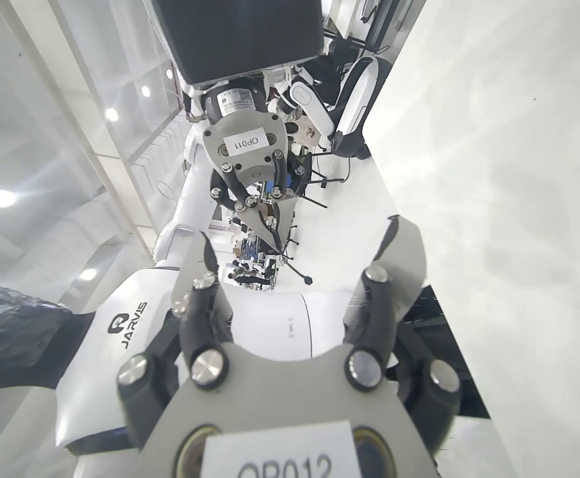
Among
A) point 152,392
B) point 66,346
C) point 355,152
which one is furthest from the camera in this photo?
point 355,152

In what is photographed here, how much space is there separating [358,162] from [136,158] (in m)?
4.124

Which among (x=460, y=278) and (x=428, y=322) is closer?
(x=460, y=278)

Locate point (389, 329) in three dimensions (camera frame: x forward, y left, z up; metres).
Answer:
(0.069, -0.029, -0.036)

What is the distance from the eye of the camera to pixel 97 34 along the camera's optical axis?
2818 mm

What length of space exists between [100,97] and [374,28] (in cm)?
370.4

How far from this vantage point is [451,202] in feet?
0.862

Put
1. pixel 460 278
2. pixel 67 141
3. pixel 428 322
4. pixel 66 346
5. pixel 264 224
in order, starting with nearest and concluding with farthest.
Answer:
pixel 264 224 < pixel 460 278 < pixel 66 346 < pixel 428 322 < pixel 67 141

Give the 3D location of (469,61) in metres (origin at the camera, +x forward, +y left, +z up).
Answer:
(0.257, -0.212, 0.208)

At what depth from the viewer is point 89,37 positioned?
273.0cm

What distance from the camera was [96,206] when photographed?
3478 millimetres

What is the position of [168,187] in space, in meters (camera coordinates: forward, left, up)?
(4.481, 3.010, 0.818)

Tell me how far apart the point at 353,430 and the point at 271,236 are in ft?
0.451

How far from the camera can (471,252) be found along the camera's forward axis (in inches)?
9.04

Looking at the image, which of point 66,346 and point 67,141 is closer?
point 66,346

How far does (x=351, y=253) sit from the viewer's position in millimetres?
2006

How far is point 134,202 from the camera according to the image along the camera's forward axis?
378.8 cm

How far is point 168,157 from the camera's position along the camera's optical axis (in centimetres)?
432.0

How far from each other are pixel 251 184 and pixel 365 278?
0.453 feet

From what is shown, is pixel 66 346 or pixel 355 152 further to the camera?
pixel 355 152

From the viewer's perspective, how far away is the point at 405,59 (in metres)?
0.383

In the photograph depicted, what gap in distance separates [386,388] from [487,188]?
10.24 inches

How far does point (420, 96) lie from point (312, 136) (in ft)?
7.513
